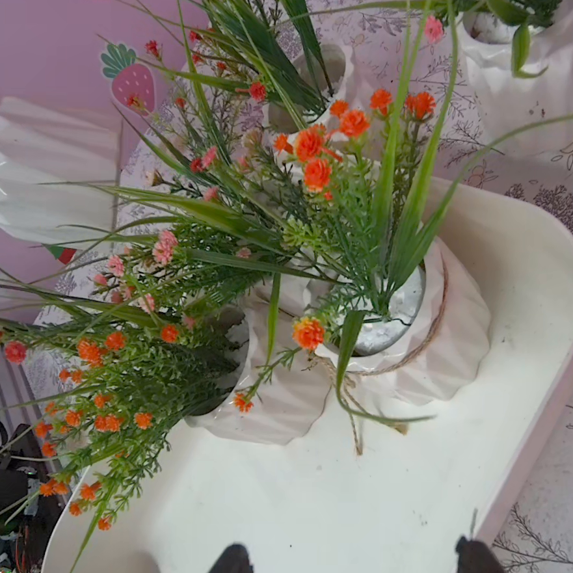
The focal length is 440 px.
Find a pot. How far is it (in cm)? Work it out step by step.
Pixel: (26, 145)
Edges: (23, 239), (47, 105)
Size in pixels = √((47 - 23)² + (239 - 105)²) = 136 px
Real size ≈ 7.4 cm
Depth = focal length × real size / size in pixels = 440 × 7.4 / 136 = 23.9 cm
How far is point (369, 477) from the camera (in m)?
0.287
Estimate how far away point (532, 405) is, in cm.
24.6
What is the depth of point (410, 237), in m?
0.167
